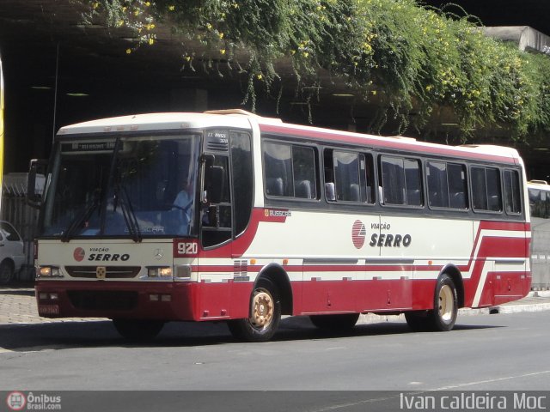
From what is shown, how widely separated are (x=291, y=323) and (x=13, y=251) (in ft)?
34.3

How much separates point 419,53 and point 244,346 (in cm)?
1259

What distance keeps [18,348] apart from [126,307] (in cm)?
146

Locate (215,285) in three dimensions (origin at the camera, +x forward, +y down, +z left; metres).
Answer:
(14.60, 1.03, 0.77)

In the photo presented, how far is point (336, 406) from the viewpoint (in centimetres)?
964

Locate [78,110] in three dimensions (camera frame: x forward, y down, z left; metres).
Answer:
(35.59, -3.03, 6.20)

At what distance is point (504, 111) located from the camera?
30.4 meters

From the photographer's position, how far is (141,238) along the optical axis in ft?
47.2

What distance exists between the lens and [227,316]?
1482 centimetres

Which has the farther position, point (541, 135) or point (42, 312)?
point (541, 135)

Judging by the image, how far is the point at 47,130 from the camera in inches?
1526

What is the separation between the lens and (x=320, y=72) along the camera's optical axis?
25406mm

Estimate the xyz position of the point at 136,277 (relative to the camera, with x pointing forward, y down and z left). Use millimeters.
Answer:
(14422, 919, 1777)

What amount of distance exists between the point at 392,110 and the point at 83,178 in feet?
57.4

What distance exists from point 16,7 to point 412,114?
14112 mm

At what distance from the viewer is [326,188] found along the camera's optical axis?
55.6 ft

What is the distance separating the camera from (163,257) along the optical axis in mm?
14281

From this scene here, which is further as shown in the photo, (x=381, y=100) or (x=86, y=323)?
(x=381, y=100)

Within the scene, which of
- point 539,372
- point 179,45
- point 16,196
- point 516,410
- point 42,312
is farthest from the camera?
point 16,196

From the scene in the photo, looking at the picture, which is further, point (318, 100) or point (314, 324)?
point (318, 100)

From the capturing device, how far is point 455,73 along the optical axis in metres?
27.5

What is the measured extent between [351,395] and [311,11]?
13.4 m

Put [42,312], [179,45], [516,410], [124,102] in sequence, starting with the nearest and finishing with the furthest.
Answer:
[516,410] < [42,312] < [179,45] < [124,102]
